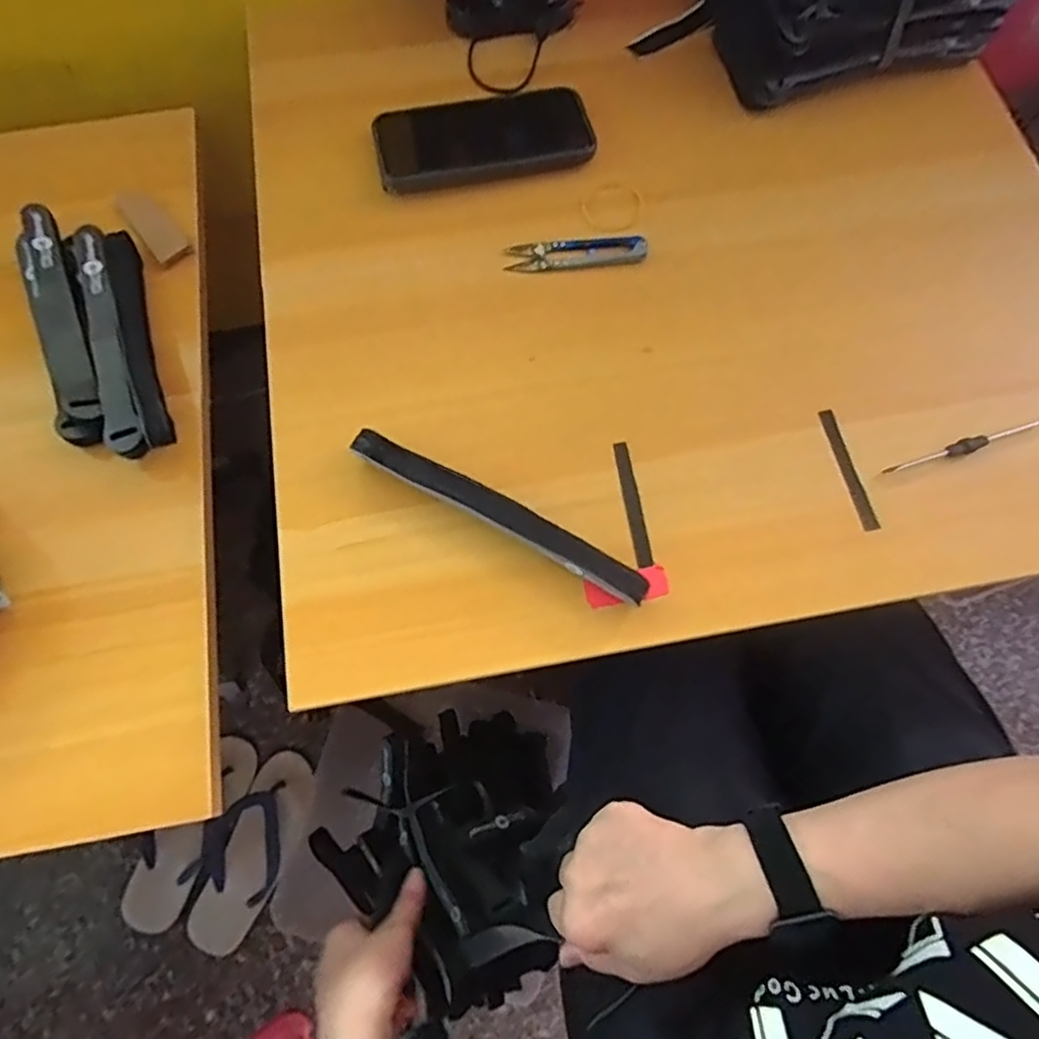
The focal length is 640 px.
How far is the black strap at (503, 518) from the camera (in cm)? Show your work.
Endpoints: (356, 434), (647, 595)
Physical span ≈ 20.5 cm
Apparent span = √((647 - 356)² + (595 - 434)²) = 333 px
Depth = focal length × physical span / apparent span = 640 × 20.5 / 333 = 39.4 cm
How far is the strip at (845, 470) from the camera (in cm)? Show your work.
Endpoints: (824, 410), (872, 530)
Physical span ≈ 8.3 cm
Apparent span = √((872 - 824)² + (530 - 410)²) = 129 px
Depth = focal length × physical span / apparent span = 640 × 8.3 / 129 = 41.2 cm
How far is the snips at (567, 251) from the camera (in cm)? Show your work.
Endpoints: (507, 256), (648, 245)
Physical span ≈ 10.2 cm
Apparent span = √((648 - 507)² + (256 - 245)²) = 141 px
Depth = focal length × physical span / apparent span = 640 × 10.2 / 141 = 46.3 cm
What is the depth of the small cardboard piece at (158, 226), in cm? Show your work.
Endpoints: (124, 192), (180, 260)
Physical span ≈ 7.3 cm
Apparent span = √((180 - 124)² + (260 - 192)²) = 88 px
Depth = focal length × physical span / apparent span = 640 × 7.3 / 88 = 53.1 cm
